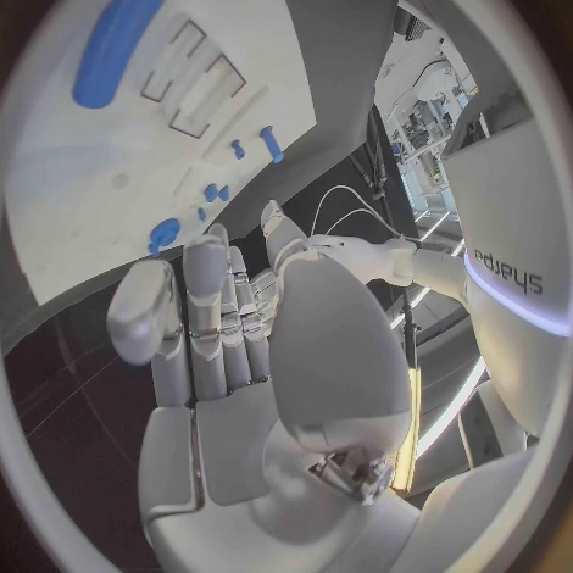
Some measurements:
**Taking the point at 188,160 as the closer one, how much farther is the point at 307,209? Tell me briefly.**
Around 55.4cm, I think.

